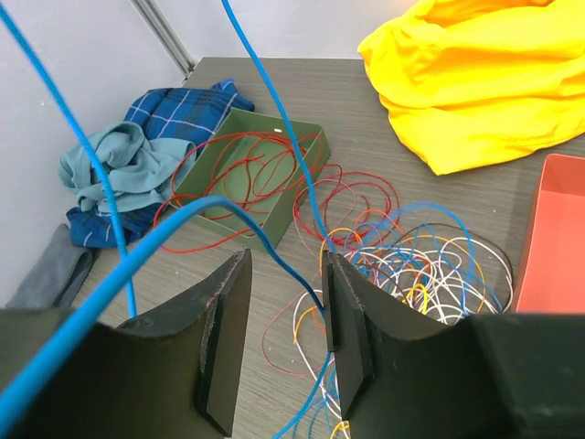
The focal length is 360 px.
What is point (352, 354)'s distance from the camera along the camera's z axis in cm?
8.6

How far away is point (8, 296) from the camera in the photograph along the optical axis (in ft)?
2.18

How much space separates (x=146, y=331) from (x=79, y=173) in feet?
2.05

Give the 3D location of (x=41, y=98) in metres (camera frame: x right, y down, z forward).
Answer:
(-0.455, -0.218, 0.639)

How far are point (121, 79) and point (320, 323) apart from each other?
0.66 metres

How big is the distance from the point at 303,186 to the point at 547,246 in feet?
1.03

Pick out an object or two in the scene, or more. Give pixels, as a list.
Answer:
- blue cable (165, 230)
- green tray (302, 147)

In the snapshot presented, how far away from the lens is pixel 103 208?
59.2 cm

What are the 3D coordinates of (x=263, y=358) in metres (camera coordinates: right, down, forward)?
(-0.038, 0.175, 0.449)

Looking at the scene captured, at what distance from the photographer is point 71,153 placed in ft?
1.99

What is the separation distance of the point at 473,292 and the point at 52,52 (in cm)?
78.0

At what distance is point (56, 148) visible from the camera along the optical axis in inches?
26.68

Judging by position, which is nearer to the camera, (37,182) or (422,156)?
(422,156)

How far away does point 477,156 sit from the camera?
1.456ft

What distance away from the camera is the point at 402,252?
447 millimetres

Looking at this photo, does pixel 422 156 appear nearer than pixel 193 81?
Yes

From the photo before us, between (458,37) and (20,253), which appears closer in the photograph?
(458,37)

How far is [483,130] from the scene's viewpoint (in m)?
0.44
